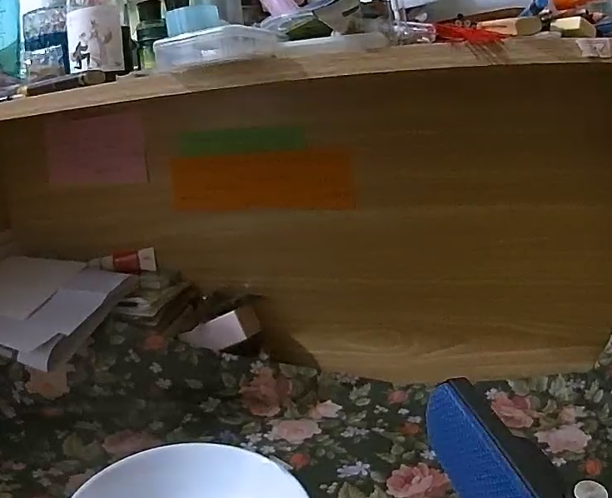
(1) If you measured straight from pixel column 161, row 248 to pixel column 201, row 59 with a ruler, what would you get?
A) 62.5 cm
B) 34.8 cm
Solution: B) 34.8 cm
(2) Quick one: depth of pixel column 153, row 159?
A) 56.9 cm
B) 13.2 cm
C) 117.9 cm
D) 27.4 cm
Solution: A) 56.9 cm
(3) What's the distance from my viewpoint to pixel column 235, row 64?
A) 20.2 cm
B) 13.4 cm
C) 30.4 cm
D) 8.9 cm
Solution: C) 30.4 cm
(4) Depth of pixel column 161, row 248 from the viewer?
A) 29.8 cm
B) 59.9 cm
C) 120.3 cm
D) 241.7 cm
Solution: B) 59.9 cm
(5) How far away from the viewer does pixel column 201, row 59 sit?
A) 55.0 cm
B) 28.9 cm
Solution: B) 28.9 cm
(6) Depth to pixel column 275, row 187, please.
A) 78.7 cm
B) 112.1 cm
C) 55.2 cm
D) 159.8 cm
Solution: C) 55.2 cm
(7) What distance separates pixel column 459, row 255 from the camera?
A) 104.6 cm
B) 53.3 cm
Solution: B) 53.3 cm
